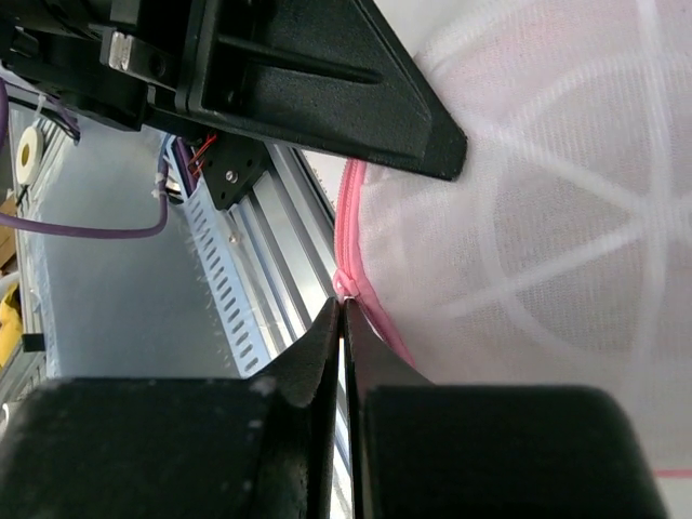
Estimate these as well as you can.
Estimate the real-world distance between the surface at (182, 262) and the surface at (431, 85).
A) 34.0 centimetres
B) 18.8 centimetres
A) 34.0 centimetres
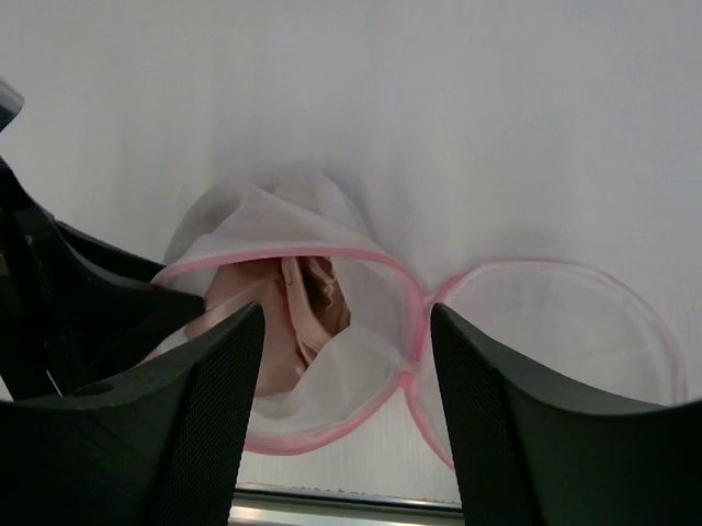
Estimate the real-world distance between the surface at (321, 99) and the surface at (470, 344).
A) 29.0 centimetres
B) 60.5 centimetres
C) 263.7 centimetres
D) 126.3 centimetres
A) 29.0 centimetres
